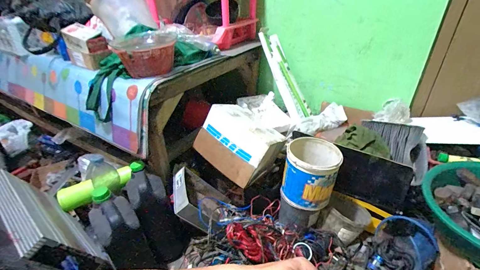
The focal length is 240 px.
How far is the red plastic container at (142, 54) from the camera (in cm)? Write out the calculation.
Edges: (110, 49), (176, 36)
Actual size ≈ 22.4 cm
Size in pixels = √((176 − 110)² + (49 − 36)²) = 67 px
Depth = focal length × actual size ÷ size in pixels = 240 × 22.4 ÷ 67 = 80.2 cm
